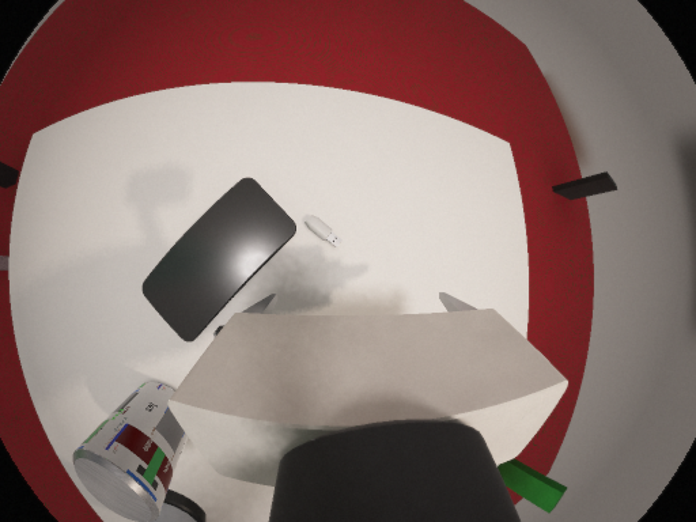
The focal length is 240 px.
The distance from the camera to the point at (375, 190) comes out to 234 mm.
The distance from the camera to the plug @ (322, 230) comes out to 204 mm.
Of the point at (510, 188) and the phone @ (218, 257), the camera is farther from the point at (510, 188).
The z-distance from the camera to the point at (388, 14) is 1455 mm.
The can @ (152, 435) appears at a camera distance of 96 mm.
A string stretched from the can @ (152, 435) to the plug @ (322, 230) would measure 214 mm.
